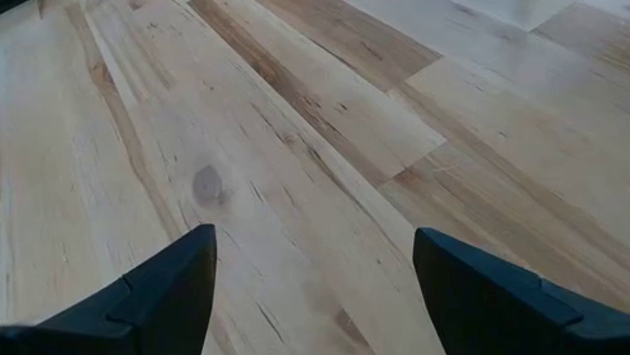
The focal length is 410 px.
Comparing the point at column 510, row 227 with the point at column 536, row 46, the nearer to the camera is the point at column 510, row 227.
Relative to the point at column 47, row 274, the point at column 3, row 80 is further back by six inches.
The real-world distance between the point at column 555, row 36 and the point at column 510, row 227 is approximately five inches.
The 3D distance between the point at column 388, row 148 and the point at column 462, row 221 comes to two inches.
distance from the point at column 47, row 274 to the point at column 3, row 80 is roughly ten inches
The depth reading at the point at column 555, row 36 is nine inches.
